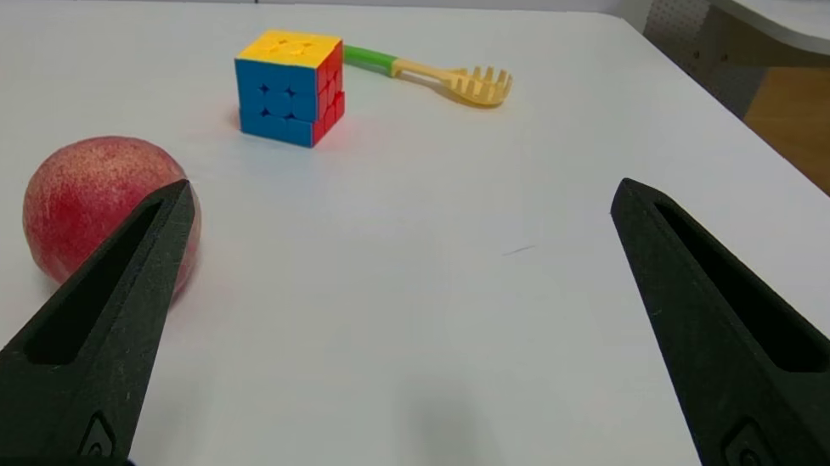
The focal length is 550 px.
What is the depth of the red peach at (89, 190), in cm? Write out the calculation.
Physical size ≈ 6.2 cm
Endpoints: (28, 243), (146, 141)
Apparent size = √((146 - 28)² + (243 - 141)²) = 156 px
Distance = focal length · physical size / apparent size = 550 · 6.2 / 156 = 21.9 cm
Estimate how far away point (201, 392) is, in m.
0.22
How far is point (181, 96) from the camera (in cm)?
43.0
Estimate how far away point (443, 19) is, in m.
0.58
